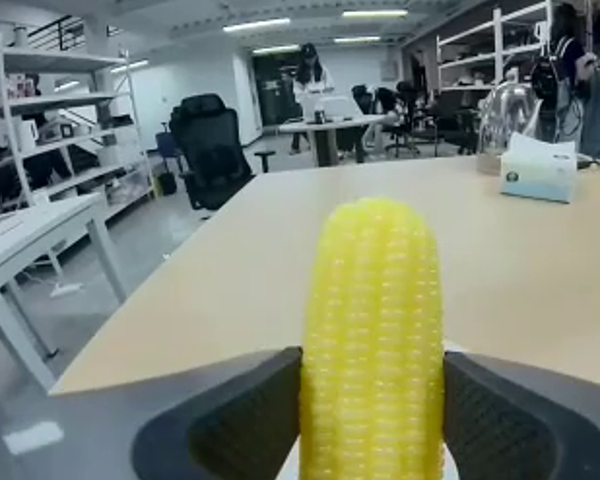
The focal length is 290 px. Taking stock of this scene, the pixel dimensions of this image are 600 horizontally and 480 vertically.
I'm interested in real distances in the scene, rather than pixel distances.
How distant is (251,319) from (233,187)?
6.252 ft

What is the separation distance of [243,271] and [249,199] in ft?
1.02

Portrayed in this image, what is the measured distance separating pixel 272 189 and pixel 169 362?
1.684 ft

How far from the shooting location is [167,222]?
123.64 inches

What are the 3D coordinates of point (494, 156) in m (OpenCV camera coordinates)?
(0.434, -0.187, 0.550)

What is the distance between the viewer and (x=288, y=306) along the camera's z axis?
0.32 m

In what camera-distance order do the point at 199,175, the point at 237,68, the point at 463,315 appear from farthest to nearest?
the point at 237,68
the point at 199,175
the point at 463,315

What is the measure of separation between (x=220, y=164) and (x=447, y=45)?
14.686ft

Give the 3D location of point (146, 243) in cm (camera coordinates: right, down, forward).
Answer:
(-141.6, 5.4, 269.8)

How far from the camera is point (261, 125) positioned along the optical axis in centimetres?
550.8

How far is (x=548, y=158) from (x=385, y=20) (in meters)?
5.54

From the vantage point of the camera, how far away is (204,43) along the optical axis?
16.448 feet

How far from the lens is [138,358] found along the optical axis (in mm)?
280

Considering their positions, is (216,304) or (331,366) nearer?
(331,366)

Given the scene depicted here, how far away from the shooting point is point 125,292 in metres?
1.18

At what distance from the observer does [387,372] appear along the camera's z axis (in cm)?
8.5

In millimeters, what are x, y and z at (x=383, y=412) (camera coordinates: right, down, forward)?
(25, 57, 87)

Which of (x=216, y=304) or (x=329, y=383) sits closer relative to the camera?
(x=329, y=383)

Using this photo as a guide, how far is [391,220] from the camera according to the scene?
9.3 centimetres

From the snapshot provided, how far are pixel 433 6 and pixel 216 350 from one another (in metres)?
6.14

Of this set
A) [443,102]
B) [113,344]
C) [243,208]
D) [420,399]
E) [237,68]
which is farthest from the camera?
[237,68]

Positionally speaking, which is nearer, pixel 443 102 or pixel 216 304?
pixel 216 304

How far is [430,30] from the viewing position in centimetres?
423.5
